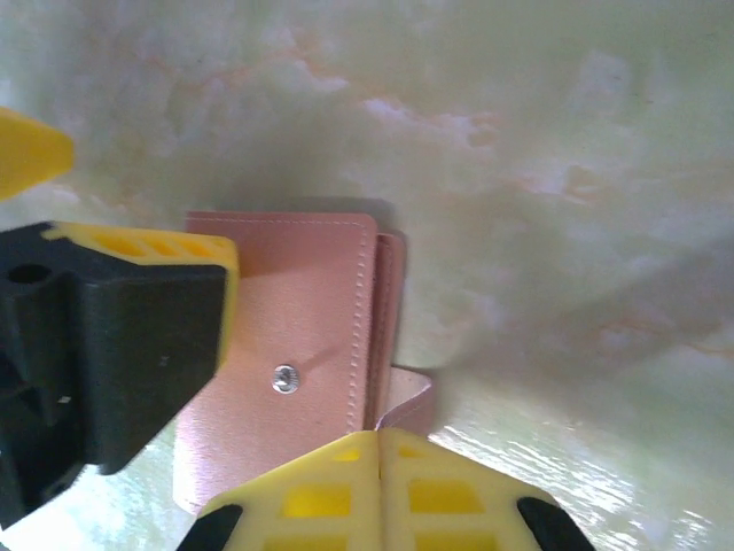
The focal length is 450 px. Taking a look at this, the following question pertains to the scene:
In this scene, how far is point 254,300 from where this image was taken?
0.485ft

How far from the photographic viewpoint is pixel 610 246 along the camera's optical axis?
0.378 feet

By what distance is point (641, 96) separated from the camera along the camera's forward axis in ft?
0.36

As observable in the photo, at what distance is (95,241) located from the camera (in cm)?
9.3

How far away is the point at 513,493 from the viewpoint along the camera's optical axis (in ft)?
0.21

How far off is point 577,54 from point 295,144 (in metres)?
0.09

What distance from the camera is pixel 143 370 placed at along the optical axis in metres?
0.10

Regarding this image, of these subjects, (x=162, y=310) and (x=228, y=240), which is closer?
(x=162, y=310)

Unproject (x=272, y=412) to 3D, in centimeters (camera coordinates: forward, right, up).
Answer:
(14.8, -3.2, -4.5)

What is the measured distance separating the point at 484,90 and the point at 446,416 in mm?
96

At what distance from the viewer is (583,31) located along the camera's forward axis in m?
0.11

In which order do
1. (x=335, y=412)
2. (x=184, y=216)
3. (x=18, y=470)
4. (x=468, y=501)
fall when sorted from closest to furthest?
(x=468, y=501), (x=18, y=470), (x=335, y=412), (x=184, y=216)

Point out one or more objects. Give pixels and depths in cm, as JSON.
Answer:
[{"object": "card holder", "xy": [301, 333], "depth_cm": 14.2}, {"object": "marbled table", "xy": [551, 171], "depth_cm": 12.0}]

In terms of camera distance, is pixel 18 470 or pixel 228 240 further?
pixel 228 240

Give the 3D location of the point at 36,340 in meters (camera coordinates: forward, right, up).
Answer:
(0.080, -0.060, -0.012)

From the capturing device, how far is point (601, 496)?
12.1cm

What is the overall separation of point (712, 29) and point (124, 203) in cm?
20.0

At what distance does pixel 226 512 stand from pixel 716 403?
0.12 metres
